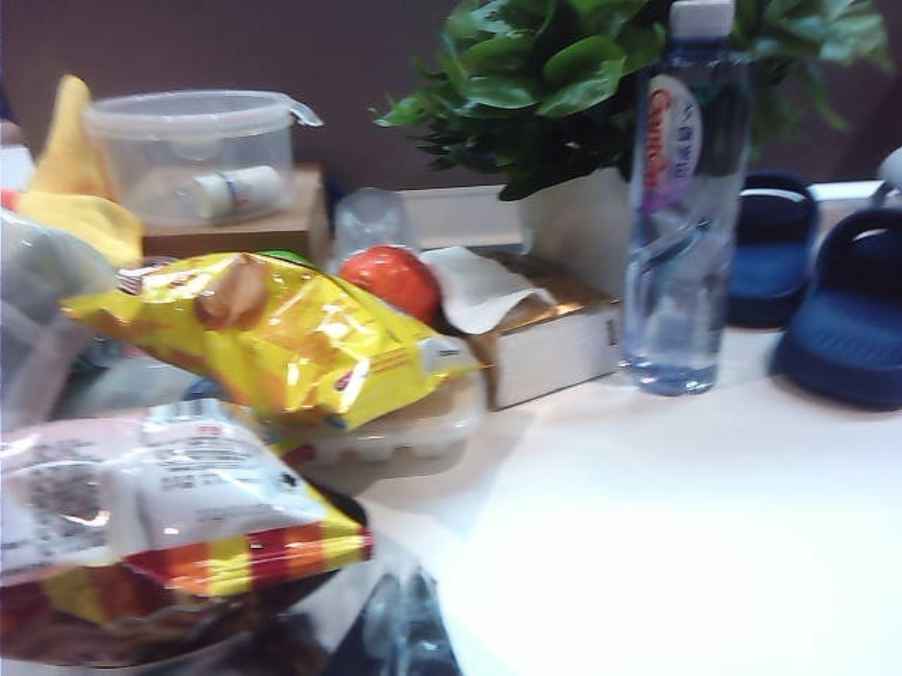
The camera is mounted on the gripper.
**Sorting detections by x ascending, would the yellow snack bag seen at (282, 331) come before or after an object sitting exactly at the image centre?
Options: after | before**
before

**Is the plant seen at (548, 71) inside a full-height crop that spans from the image's left edge to the gripper?
Options: no | yes**
no

**After a vertical flip (top swapped with bottom), which half of the image would the part of the striped snack bag seen at (168, 528) be in, left or right?
Options: left | right**
left

